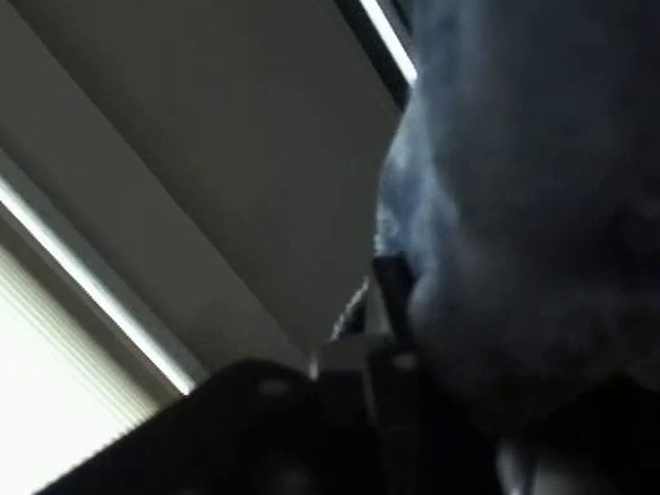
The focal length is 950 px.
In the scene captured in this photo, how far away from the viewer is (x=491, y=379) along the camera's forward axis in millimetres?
122

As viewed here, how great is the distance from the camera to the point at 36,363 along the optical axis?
110.1 centimetres

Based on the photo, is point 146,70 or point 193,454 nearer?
point 193,454

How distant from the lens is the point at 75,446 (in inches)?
44.75

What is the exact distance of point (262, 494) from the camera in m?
0.119

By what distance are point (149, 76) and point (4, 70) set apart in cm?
19.3

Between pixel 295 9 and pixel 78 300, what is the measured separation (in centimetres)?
52.9

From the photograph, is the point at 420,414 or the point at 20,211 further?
the point at 20,211

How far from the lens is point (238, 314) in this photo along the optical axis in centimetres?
127.3

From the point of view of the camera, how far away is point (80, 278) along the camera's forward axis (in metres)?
1.110

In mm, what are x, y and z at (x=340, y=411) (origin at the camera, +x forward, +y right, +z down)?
(125, 1, 21)

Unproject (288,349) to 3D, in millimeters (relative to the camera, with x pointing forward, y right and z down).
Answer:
(1338, -60, 143)

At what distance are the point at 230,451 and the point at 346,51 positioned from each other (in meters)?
1.340

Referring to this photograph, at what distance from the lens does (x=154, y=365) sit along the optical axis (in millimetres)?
1193

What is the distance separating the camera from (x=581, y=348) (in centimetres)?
11.7

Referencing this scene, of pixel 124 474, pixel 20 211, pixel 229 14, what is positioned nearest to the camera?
pixel 124 474

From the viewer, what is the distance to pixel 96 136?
1134mm

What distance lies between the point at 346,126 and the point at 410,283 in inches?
50.04

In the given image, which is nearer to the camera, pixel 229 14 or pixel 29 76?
pixel 29 76

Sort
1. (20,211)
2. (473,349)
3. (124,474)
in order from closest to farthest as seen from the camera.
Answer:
(124,474) < (473,349) < (20,211)

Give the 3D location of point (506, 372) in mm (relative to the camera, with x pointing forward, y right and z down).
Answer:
(121, 22, 16)

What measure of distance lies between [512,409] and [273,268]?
1.196 meters

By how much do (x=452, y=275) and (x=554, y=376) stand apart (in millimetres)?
17
